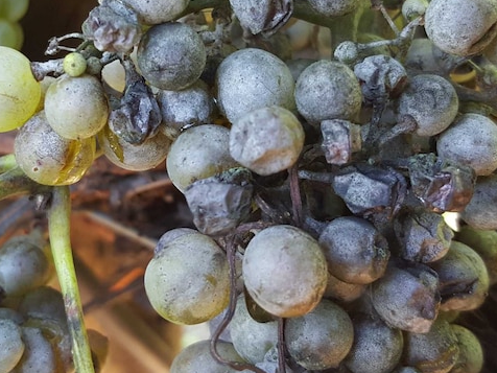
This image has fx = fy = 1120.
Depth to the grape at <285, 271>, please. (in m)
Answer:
roughly 0.173 m
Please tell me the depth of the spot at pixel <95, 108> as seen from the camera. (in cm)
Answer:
roughly 18.6 cm
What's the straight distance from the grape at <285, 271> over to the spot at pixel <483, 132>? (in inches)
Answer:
roughly 1.7 in
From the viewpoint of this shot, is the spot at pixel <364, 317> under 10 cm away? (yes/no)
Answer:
no
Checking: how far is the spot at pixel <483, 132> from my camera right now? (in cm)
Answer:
roughly 19.0 cm
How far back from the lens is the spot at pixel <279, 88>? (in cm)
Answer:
roughly 18.6 cm
